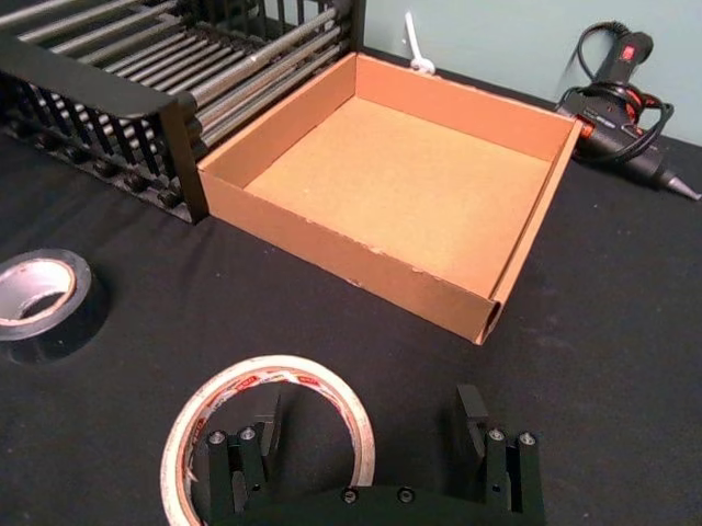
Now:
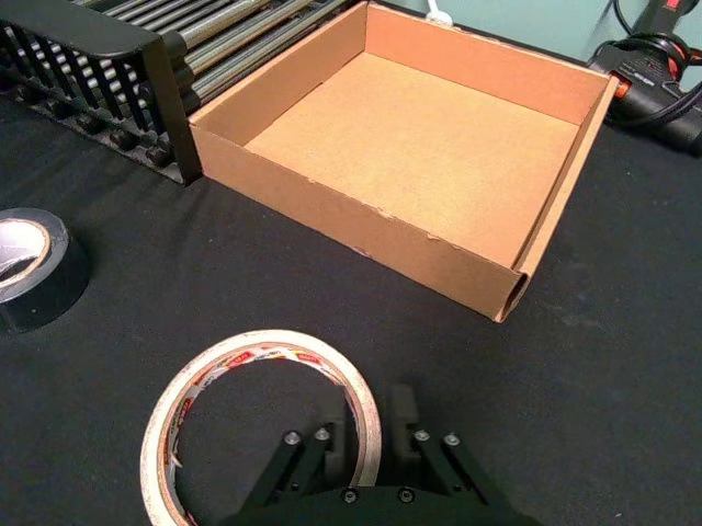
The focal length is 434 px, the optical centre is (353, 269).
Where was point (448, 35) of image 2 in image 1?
[430, 83]
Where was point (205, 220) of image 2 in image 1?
[212, 256]
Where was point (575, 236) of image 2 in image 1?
[547, 264]
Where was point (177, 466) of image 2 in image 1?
[192, 480]
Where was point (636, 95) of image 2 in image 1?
[599, 136]
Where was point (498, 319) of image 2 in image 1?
[478, 342]
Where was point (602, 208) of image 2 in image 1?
[572, 239]
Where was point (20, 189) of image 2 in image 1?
[42, 229]
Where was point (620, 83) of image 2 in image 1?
[584, 126]
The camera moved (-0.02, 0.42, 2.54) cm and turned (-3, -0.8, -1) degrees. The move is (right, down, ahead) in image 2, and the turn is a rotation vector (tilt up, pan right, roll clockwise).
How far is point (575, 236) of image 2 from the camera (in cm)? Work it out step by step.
In image 1: (547, 264)
Lens distortion: small
With the camera's turn undone = (547, 264) rotated by (3, 0.8, 1) degrees = (555, 245)
Parallax in x = 555 - 575 = -20 px
Pixels from centre = 555 - 353 = 202 px
Depth = (focal length · move right - pixels from centre · move ahead) / parallax = (434 · (-0.02) - 202 · 2.54) / (-20) = (-8.68 - 513.08) / (-20) = -521.76 / (-20) = 26.1 cm
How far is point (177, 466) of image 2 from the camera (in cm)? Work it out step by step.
In image 1: (192, 480)
Lens distortion: small
With the camera's turn undone = (192, 480) rotated by (3, 0.8, 1) degrees = (199, 449)
Parallax in x = 199 - 177 = 22 px
Pixels from centre = 199 - 353 = -154 px
Depth = (focal length · move right - pixels from centre · move ahead) / parallax = (434 · (-0.02) - (-154) · 2.54) / 22 = (-8.68 - (-391.16)) / 22 = 382.48 / 22 = 17.4 cm
